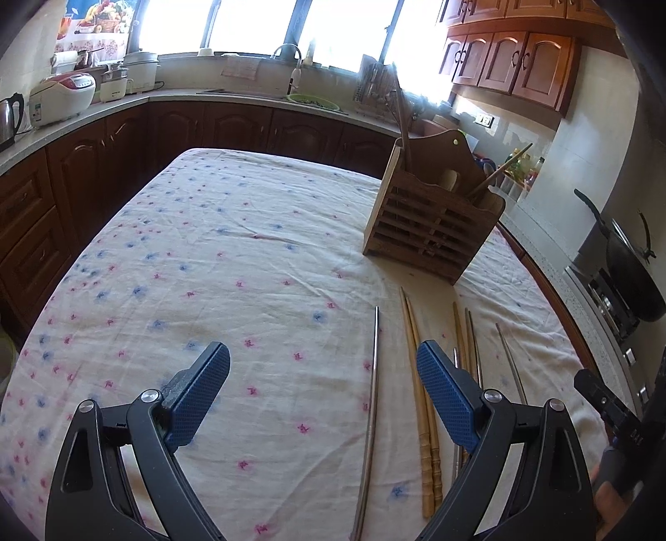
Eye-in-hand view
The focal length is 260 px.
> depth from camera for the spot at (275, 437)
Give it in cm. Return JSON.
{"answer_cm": 14.0}
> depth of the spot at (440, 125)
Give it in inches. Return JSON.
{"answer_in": 53.7}
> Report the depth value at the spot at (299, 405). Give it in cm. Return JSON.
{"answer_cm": 16.2}
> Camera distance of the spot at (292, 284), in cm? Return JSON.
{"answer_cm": 24.8}
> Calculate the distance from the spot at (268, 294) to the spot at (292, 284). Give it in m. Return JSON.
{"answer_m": 0.029}
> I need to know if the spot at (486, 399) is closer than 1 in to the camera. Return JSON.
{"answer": false}
